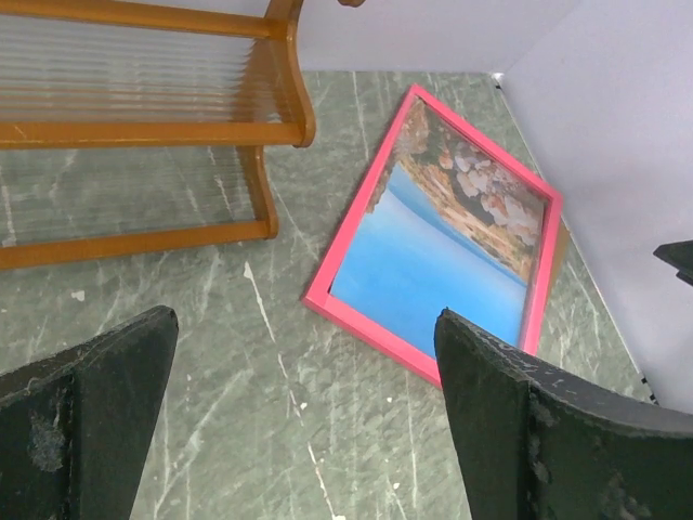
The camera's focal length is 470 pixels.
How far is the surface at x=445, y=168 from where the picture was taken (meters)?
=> About 0.759 m.
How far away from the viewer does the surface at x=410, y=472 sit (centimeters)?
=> About 54.7 cm.
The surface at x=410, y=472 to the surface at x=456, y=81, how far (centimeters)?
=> About 66.7 cm.
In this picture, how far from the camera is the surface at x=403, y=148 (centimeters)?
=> About 72.4 cm.
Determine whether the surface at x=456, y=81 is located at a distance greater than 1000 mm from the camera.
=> Nope.
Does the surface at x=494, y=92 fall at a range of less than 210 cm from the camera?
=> Yep.
